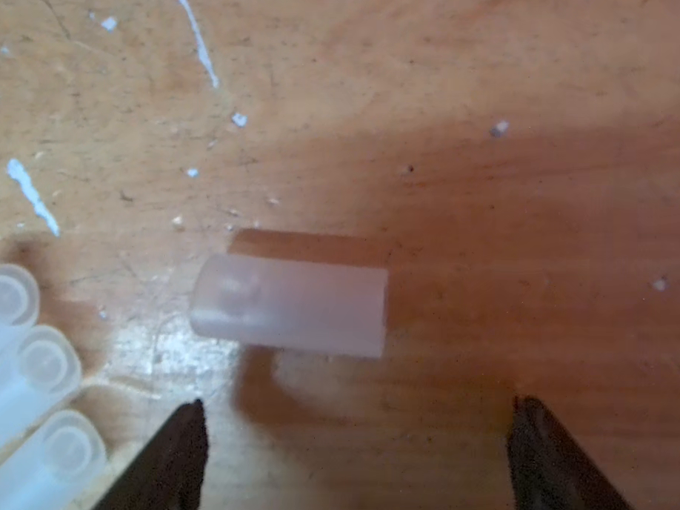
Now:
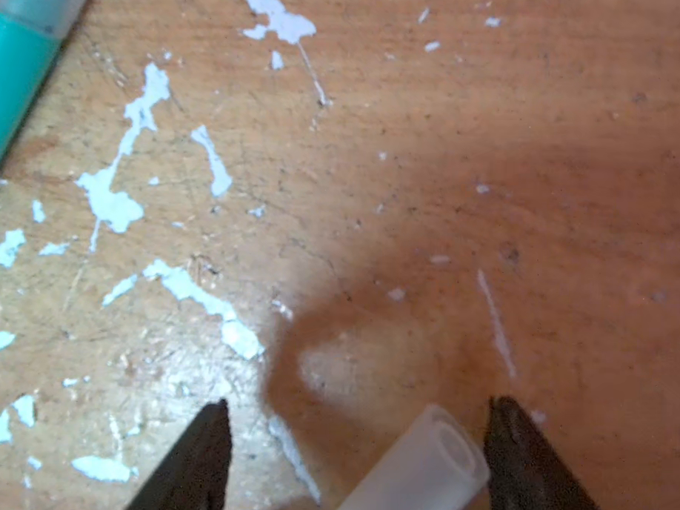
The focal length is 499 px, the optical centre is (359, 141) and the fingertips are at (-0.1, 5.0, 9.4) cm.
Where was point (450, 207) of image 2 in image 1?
out of view
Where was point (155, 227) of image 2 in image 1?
out of view
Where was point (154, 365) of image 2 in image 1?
out of view
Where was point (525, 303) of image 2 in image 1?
[221, 14]
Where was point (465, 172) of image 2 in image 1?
out of view
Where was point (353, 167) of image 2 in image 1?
out of view
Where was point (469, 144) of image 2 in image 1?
out of view
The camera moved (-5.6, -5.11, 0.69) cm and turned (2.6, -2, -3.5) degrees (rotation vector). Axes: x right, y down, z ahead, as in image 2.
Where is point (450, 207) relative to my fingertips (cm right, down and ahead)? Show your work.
Match in image 1: out of view, so can't triangulate
Depth: about 10.1 cm
Right of the camera = (x - centre x) * depth / focal length = (450 - 359) * 10.1 / 499 = 1.8 cm
Down from the camera = (y - centre y) * depth / focal length = (207 - 141) * 10.1 / 499 = 1.3 cm
From the fingertips = (right, down, depth) - fingertips = (1.8, 1.3, 10.1) - (-0.1, 5.0, 9.4) = (1.9, -3.7, 0.7) cm
Between the fingers? no
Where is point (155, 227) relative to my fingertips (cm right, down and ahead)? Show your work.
Match in image 1: out of view, so can't triangulate
Depth: about 11.3 cm
Right of the camera = (x - centre x) * depth / focal length = (155 - 359) * 11.3 / 499 = -4.6 cm
Down from the camera = (y - centre y) * depth / focal length = (227 - 141) * 11.3 / 499 = 1.9 cm
From the fingertips = (right, down, depth) - fingertips = (-4.6, 1.9, 11.3) - (-0.1, 5.0, 9.4) = (-4.5, -3.1, 1.9) cm
Between the fingers? no
